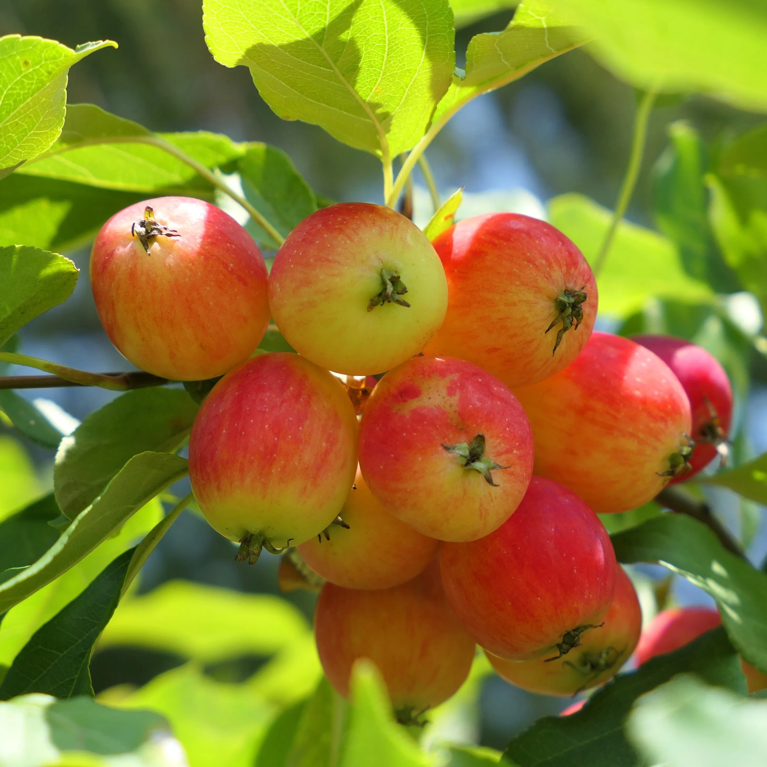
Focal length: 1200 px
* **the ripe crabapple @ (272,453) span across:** 3.0 centimeters
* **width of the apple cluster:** 12.4 centimeters
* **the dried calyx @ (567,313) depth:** 23.3 centimeters
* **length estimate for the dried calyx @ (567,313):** 1.5 centimeters
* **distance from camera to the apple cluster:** 21.7 centimeters
